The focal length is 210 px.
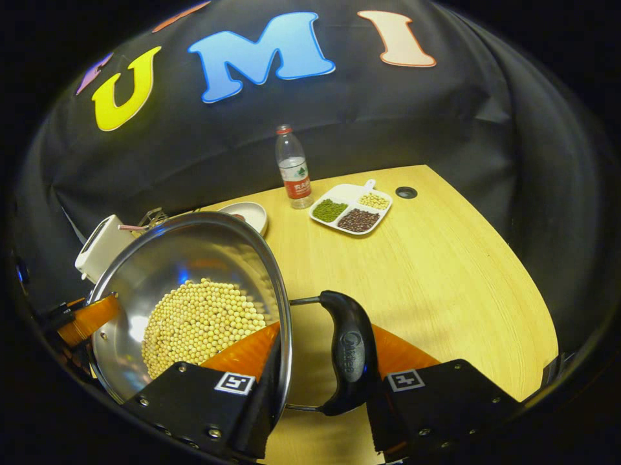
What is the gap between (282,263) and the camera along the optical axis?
389mm

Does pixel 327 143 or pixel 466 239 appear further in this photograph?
pixel 327 143

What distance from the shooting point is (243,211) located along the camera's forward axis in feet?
1.757

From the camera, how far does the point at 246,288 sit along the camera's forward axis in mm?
184

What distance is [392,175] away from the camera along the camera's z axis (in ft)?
1.783

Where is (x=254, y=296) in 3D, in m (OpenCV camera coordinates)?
(-0.051, 0.066, 0.176)

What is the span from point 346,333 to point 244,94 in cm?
58.8

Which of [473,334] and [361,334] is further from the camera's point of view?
[473,334]

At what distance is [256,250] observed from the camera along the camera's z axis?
0.144 meters

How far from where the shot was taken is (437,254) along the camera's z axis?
1.029 feet

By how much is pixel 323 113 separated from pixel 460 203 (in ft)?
1.397

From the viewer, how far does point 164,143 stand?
45.1 centimetres

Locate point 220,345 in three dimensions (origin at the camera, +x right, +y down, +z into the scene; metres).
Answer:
(-0.080, 0.112, 0.146)

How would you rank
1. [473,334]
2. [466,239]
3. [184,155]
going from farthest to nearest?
[184,155] > [466,239] > [473,334]

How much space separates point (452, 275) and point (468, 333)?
116mm

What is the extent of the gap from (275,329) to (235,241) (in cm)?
9.7

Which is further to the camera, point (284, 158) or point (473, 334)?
point (284, 158)

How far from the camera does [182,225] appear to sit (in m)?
0.193

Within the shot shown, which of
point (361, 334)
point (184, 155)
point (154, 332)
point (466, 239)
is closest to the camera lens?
point (361, 334)

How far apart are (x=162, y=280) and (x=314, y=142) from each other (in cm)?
50.5

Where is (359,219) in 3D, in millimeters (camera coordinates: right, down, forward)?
(100, -29, 413)

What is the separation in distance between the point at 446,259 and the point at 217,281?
34.8 centimetres

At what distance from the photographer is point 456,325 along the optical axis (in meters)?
0.210
